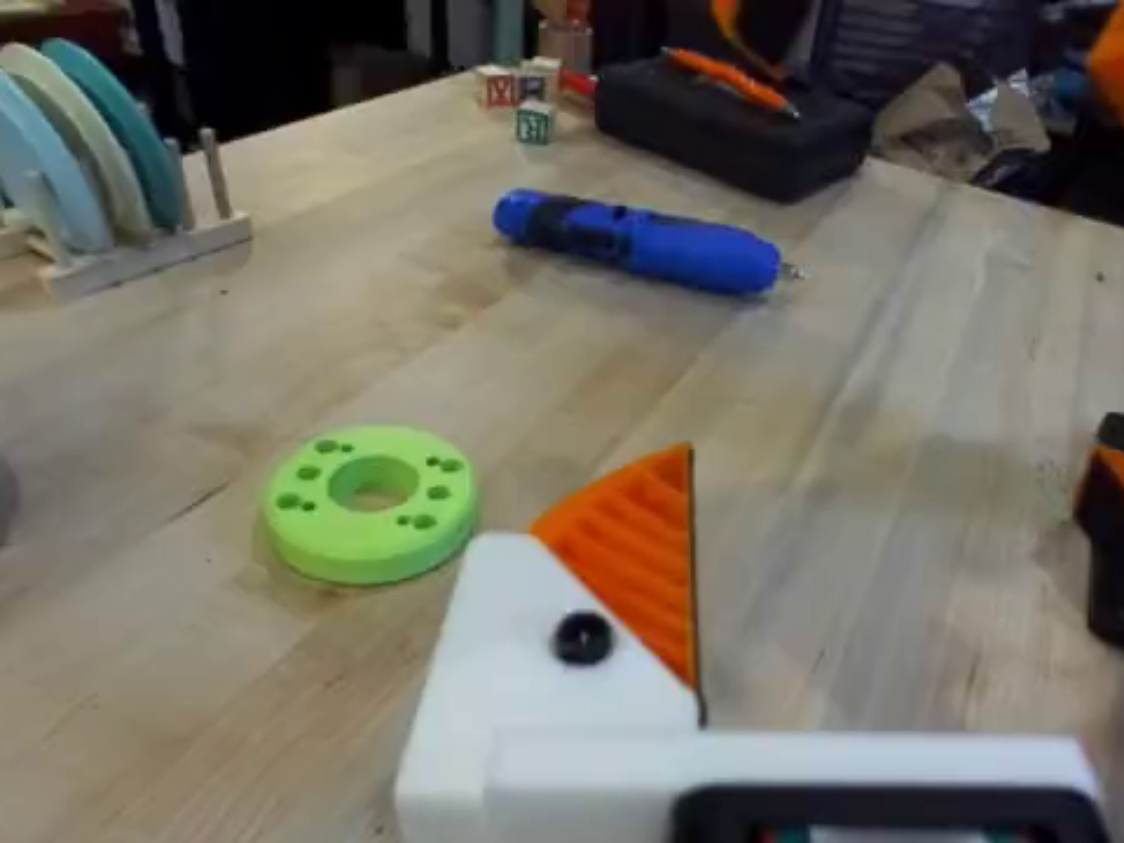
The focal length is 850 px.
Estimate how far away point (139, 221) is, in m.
0.500
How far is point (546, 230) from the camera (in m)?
0.606
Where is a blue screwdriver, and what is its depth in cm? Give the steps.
Location: (640, 235)
Edges: (492, 214), (781, 271)
Span in pixels = √((781 - 492)² + (271 - 214)²) = 295 px
Actual span ≈ 21.0 cm
Depth = focal length × actual span / span in pixels = 850 × 21.0 / 295 = 60.5 cm
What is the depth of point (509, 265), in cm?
60.2
